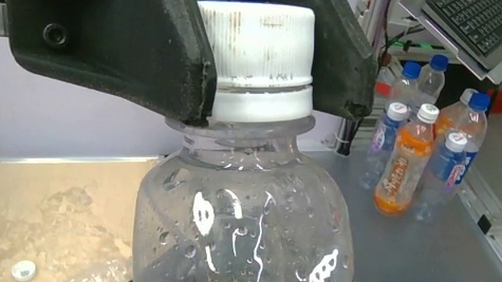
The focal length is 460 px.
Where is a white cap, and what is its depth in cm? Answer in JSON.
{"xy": [260, 34], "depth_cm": 8.7}
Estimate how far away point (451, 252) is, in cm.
81.8
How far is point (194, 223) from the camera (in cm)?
8.6
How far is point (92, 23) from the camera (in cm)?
10.6
